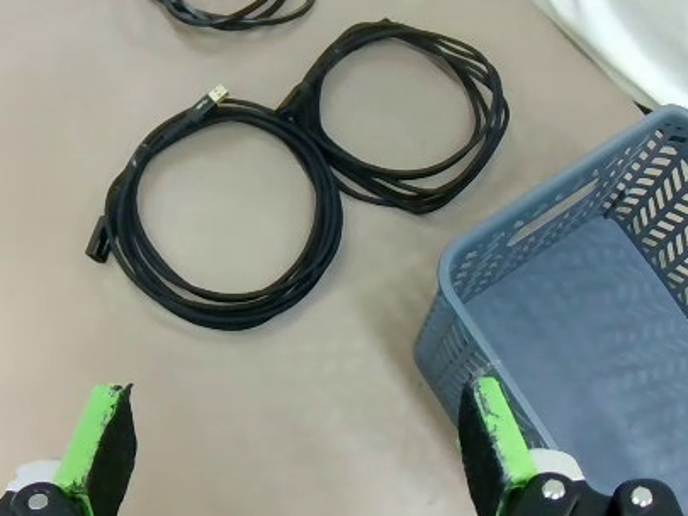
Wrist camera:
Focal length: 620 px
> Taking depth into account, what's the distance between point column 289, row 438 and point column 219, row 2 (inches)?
About 15.0 inches, straight-line.
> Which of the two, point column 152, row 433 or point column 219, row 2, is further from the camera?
Point column 219, row 2 is the farther one.
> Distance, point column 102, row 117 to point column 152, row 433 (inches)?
Somewhere around 9.9 inches.
